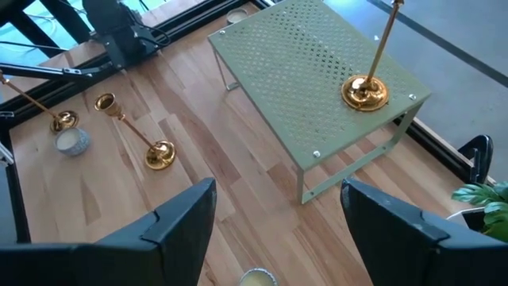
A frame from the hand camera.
**Question:** Sideways move to line up with the potted plant, please. Answer in metres.
**Answer:** right 0.273 meters

